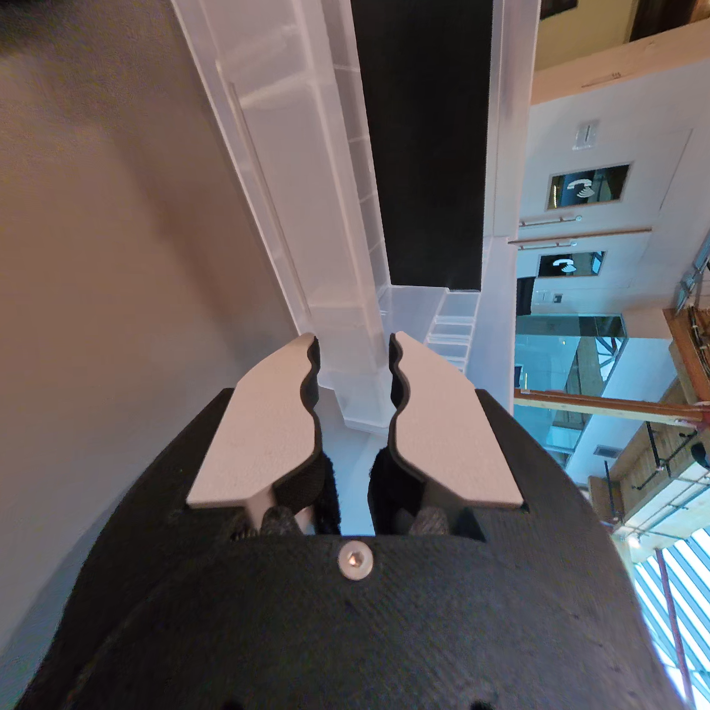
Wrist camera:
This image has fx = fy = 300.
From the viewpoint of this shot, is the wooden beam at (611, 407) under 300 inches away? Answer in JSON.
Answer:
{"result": true}
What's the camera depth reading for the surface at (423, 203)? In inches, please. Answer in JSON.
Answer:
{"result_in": 8}
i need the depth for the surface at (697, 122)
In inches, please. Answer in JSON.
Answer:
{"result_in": 121}
